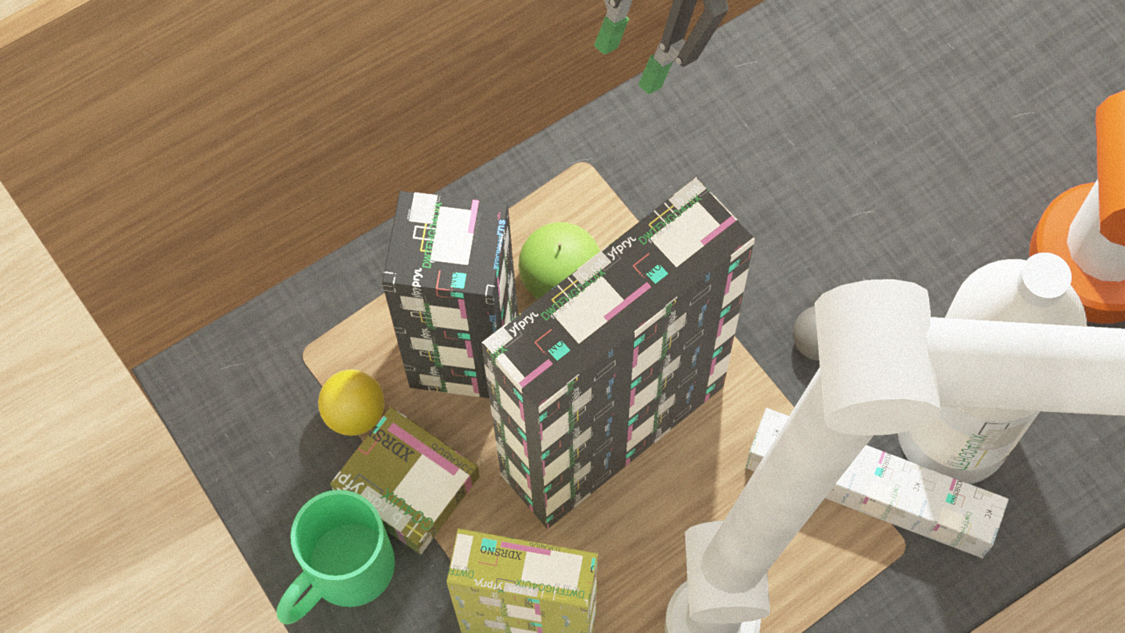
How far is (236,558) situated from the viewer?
7.598ft

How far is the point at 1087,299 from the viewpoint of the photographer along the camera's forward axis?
1450mm

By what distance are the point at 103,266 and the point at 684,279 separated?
2.171 feet

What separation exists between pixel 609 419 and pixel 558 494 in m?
0.09

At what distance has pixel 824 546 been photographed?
55.70 inches

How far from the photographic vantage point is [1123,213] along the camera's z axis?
1.31 m

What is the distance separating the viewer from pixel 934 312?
1.48m

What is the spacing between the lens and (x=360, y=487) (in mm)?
1406

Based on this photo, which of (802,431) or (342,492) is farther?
(342,492)

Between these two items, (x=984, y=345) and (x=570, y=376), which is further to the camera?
(x=570, y=376)

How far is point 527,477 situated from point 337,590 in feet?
0.53

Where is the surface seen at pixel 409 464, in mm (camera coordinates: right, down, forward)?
(-115, 111, 1411)

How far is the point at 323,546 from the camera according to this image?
55.77 inches

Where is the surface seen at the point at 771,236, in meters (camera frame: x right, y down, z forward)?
(0.168, -0.064, 1.510)

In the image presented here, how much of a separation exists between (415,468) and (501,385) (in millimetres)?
230

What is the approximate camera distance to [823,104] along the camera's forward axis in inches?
61.13

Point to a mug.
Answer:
(337, 549)

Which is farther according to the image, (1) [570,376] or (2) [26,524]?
(2) [26,524]
